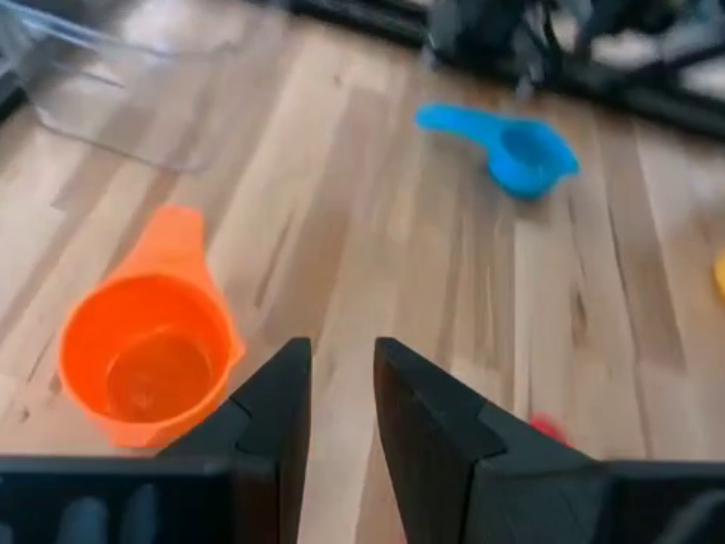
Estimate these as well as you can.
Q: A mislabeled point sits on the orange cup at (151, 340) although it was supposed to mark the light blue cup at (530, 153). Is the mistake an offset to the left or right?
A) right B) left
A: B) left
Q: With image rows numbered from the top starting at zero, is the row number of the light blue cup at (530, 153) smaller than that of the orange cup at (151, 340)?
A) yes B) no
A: A) yes
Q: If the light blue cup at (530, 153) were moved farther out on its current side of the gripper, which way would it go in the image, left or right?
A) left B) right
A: B) right
